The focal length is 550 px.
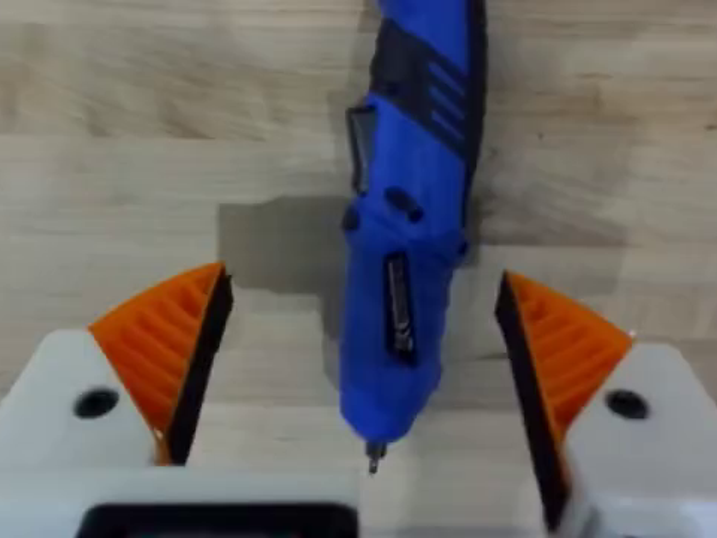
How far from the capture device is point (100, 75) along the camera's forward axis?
0.24 metres

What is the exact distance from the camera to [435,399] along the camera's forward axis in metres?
0.29

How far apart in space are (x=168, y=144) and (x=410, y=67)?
117 mm

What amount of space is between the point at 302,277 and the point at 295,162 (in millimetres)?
57

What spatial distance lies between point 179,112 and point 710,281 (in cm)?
27.1

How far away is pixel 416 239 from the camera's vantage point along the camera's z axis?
22.6cm

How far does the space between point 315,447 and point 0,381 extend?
0.553 ft

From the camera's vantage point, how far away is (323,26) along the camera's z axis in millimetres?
240

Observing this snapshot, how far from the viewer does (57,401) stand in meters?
0.15

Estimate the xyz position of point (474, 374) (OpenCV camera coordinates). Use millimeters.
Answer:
(61, 55, 288)

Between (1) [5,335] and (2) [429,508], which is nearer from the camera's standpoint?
(1) [5,335]

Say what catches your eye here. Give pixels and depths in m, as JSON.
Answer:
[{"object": "screwdriver", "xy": [407, 256], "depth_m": 0.227}]

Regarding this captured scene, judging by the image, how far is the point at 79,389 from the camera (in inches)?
5.95

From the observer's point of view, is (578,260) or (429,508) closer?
(578,260)

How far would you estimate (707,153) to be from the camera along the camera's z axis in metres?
0.26

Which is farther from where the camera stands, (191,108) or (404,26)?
(191,108)

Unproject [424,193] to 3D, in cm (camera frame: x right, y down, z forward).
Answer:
(2.7, -3.1, 22.2)

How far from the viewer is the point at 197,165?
25.5 centimetres
